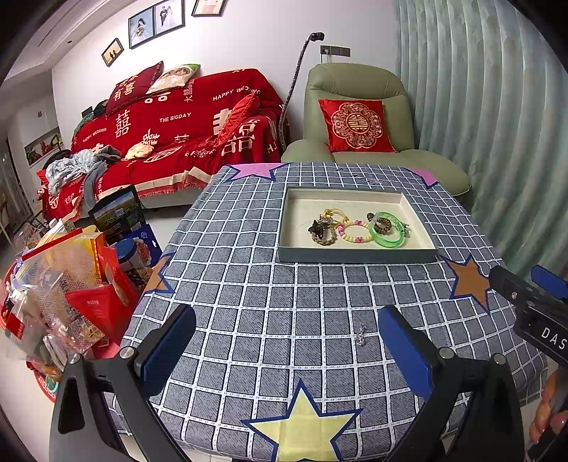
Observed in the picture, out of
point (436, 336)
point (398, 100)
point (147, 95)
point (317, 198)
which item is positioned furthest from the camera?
point (147, 95)

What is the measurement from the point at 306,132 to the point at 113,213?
3.999ft

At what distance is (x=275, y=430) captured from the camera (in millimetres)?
178

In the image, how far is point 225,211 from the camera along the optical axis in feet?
1.65

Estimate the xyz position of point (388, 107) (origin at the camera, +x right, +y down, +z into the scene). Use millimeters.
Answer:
(684, -913, 1151)

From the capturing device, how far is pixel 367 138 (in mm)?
1106

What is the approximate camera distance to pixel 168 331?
0.258ft

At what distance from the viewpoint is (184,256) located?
15.35 inches

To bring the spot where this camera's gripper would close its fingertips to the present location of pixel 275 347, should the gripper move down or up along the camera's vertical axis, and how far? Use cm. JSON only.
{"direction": "down", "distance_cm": 10.0}

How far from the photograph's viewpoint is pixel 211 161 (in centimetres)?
112.1

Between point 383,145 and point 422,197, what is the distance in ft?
2.46

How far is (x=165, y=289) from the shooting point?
1.084 feet

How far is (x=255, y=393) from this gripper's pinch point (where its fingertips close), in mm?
170

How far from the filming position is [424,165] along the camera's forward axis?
948 mm

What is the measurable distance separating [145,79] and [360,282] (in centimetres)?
227.4

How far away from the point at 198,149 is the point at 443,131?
156.4cm

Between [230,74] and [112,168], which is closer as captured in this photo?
[112,168]

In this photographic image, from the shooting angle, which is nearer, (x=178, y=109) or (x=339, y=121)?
(x=339, y=121)

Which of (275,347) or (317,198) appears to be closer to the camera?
(275,347)

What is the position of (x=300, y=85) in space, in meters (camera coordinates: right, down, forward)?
(0.117, -1.308, 1.483)

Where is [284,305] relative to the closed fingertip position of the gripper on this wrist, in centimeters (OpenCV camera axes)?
(-0.3, 5.5, 18.0)

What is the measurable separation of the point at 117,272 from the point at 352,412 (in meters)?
0.55

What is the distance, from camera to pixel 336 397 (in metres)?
0.21

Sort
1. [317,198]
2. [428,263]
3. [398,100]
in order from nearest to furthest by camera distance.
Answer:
[428,263], [317,198], [398,100]

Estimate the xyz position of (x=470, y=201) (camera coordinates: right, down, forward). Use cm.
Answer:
(96.2, -21.6, 82.8)

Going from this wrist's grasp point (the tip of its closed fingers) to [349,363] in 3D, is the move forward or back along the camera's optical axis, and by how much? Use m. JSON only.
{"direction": "forward", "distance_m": 0.107}

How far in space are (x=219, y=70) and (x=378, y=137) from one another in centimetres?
148.5
